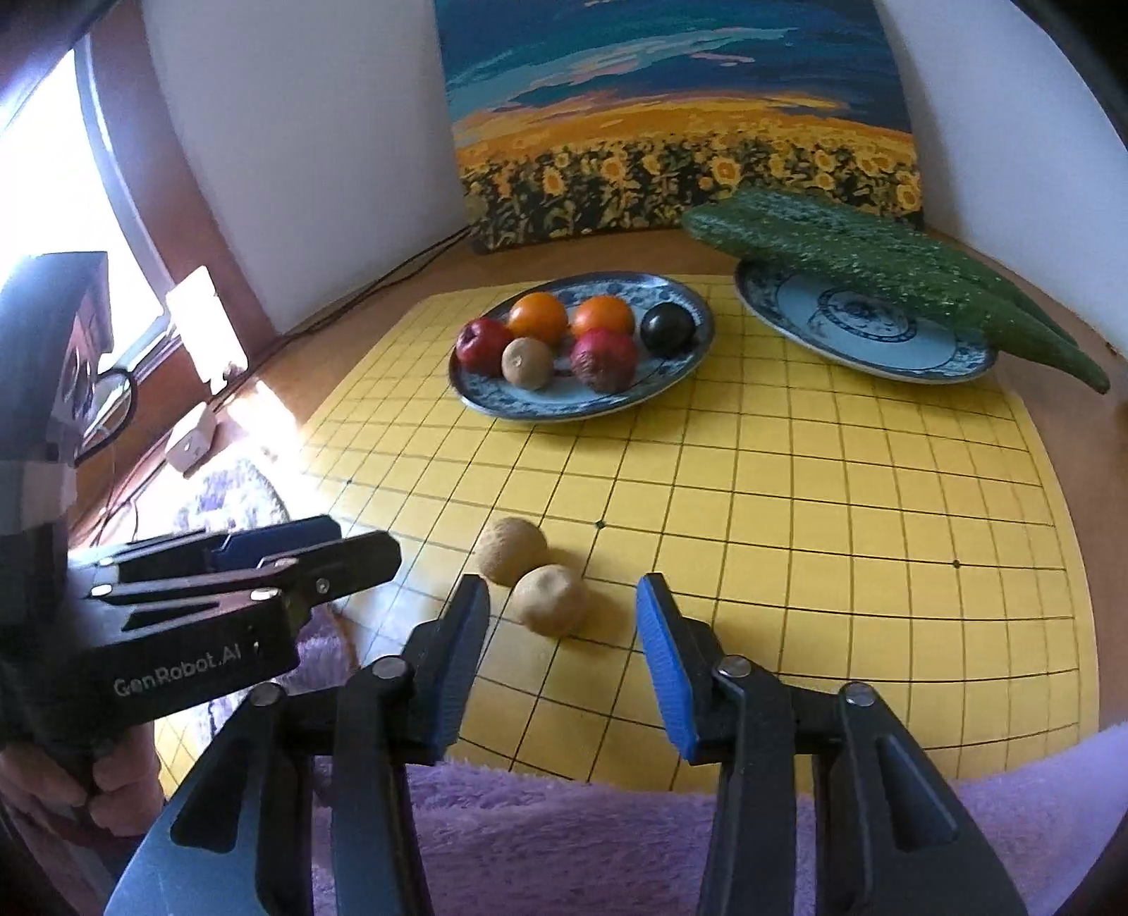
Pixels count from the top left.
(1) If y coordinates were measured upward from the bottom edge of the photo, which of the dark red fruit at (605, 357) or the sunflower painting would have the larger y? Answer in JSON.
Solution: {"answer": "the sunflower painting"}
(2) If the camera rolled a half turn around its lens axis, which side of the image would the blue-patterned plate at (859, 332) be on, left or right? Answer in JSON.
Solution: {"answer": "left"}
